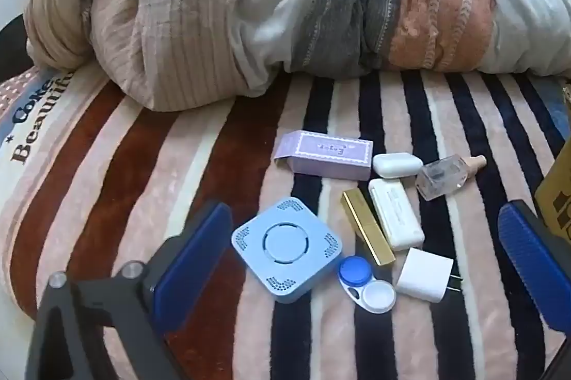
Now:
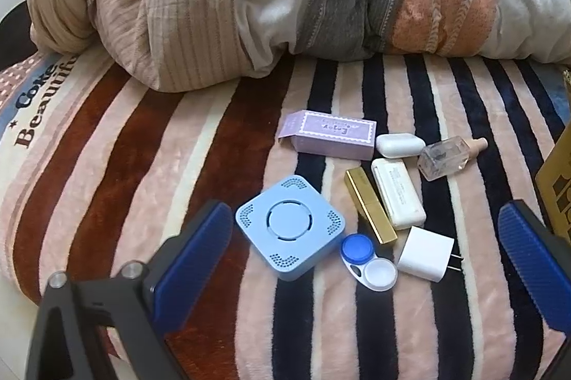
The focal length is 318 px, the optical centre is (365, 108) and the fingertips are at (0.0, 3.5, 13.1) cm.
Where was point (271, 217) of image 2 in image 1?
[267, 240]
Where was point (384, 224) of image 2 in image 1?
[382, 245]
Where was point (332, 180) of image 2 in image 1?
[329, 202]
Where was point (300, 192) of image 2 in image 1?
[296, 214]
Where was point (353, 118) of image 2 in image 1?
[349, 138]
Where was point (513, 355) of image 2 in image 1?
[515, 373]
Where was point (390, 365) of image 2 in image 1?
out of view
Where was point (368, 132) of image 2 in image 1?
[364, 152]
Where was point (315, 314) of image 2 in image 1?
[313, 337]
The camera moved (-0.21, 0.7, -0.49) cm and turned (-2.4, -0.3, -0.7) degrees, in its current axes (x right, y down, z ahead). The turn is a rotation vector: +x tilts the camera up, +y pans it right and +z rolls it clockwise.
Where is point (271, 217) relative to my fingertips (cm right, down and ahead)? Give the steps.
In image 1: (267, 240)
Lens distortion: too large to triangulate
Depth by eye ≈ 26.6 cm
Right of the camera ≈ -8.5 cm
Down from the camera ≈ 9.9 cm
Offset = (right, down, depth) - fingertips = (-8.5, 9.9, 26.6) - (0.0, 3.5, 13.1) = (-8.5, 6.4, 13.5) cm
Would closing now pinch that exact spot? no
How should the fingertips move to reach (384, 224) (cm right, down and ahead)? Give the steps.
In image 1: (382, 245)
Lens distortion: small
With the camera's turn undone = (382, 245) rotated by (2.4, 0.3, 0.7) degrees = (382, 230)
Shift in y = 230 - 224 = 6 px, too small to triangulate
Depth by eye ≈ 28.8 cm
Right of the camera ≈ 1.8 cm
Down from the camera ≈ 11.0 cm
Offset = (right, down, depth) - fingertips = (1.8, 11.0, 28.8) - (0.0, 3.5, 13.1) = (1.8, 7.5, 15.7) cm
Would closing now pinch that exact spot? no
